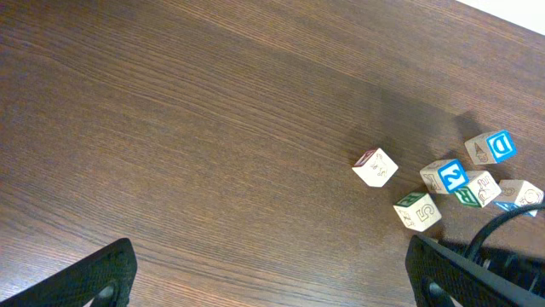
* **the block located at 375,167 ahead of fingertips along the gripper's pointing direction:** 187 mm
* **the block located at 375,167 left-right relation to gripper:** right
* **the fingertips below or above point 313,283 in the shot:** above
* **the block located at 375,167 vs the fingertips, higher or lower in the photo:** higher
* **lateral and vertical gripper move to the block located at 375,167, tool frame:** 109 mm to the right and 69 mm down
